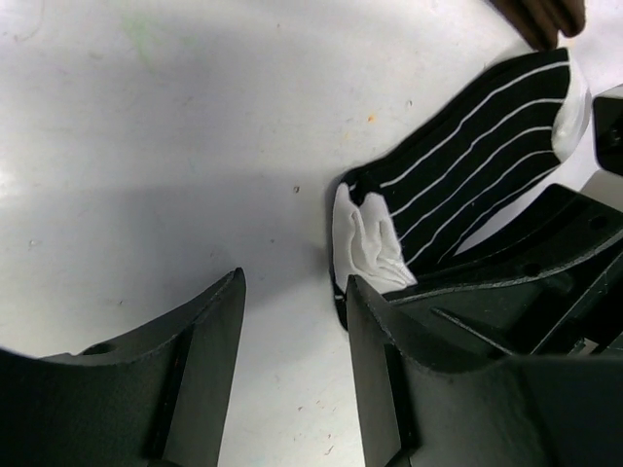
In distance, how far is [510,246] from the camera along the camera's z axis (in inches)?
7.27

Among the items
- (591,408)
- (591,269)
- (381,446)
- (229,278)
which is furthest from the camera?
(591,269)

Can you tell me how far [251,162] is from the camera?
0.443ft

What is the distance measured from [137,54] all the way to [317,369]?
162 millimetres

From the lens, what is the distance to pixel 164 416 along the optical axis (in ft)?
0.23

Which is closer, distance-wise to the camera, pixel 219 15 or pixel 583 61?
pixel 219 15

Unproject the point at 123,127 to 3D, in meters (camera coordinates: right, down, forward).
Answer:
(-0.054, -0.031, 0.109)

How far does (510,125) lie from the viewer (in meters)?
0.19

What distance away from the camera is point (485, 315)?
0.590 ft

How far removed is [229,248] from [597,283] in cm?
15.4

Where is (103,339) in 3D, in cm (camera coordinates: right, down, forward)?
(-7.1, 3.6, 13.1)

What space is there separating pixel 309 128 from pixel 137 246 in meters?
0.07

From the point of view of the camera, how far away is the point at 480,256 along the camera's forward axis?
18.7 centimetres

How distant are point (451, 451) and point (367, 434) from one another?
5.3 cm

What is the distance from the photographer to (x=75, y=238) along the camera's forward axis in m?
0.11

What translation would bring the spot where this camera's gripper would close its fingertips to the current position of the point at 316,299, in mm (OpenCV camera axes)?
(9, 12, 30)

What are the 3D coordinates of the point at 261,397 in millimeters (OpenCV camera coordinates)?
(-24, 79, 185)

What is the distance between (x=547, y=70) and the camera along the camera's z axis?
0.18 meters

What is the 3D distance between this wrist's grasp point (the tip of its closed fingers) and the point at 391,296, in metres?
0.05

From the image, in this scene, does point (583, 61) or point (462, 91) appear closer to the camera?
point (462, 91)

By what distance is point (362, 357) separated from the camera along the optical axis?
0.353 feet

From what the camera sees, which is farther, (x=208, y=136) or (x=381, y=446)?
(x=208, y=136)

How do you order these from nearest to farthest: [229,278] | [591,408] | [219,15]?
[591,408] → [219,15] → [229,278]

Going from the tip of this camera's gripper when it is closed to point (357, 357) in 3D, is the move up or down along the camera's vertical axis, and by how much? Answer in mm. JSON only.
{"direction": "down", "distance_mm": 20}

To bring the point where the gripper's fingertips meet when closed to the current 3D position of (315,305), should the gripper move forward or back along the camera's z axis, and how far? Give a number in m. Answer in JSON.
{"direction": "forward", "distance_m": 0.032}

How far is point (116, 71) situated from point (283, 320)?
11.6 centimetres

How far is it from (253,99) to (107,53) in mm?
44
